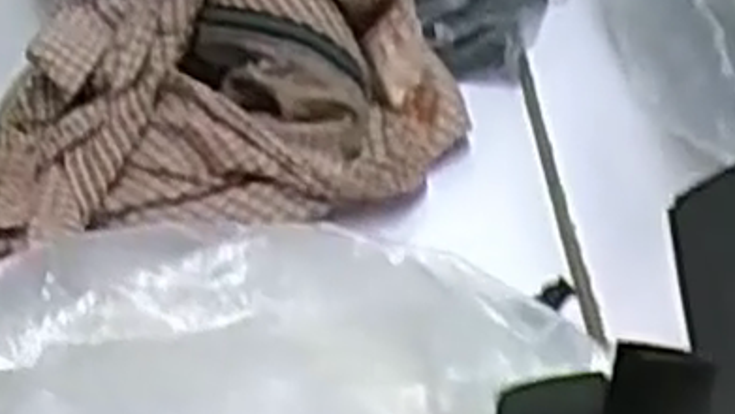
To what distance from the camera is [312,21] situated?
0.775m

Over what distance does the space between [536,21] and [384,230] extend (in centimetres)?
21.3

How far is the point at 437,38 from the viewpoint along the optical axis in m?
0.875

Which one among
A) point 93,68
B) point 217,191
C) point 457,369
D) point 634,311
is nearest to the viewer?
point 457,369

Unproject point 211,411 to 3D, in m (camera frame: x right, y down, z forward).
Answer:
(-0.072, 0.094, 0.620)

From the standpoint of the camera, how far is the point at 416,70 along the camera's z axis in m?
0.816

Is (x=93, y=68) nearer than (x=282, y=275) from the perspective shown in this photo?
No

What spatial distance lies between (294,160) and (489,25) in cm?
21.4

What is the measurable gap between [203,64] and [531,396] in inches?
15.09

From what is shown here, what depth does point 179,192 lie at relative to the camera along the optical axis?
75.5cm

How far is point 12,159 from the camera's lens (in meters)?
0.769

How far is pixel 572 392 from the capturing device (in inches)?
20.19

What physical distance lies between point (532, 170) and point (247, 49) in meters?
0.180

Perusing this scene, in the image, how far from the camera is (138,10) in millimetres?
859

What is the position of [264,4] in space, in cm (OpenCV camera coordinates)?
(-5.9, -11.4, 77.7)

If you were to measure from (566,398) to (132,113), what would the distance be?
1.176 ft

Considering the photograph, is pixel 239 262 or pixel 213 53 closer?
pixel 239 262

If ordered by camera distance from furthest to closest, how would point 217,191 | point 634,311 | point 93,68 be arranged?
1. point 93,68
2. point 217,191
3. point 634,311

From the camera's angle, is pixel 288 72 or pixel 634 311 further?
pixel 288 72

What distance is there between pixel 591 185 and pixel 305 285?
23.5 cm

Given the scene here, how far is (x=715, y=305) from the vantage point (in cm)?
51.0

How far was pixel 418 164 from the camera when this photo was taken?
77.8 cm

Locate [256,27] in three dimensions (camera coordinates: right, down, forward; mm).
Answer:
(-63, -101, 776)
